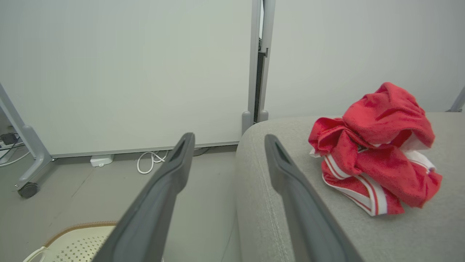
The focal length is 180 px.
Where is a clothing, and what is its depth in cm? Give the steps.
Pixel: (377, 163)
Endpoints: (351, 105), (404, 202)
Apparent size = √((404 − 351)² + (202 − 105)²) = 111 px
Physical size ≈ 14.3 cm
Distance from the camera = focal length × physical size ÷ apparent size = 180 × 14.3 ÷ 111 = 23.2 cm
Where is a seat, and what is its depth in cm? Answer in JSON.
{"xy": [261, 203], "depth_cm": 30.4}
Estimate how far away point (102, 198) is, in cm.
69.4
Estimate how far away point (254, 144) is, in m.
0.431
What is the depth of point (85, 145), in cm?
79.3
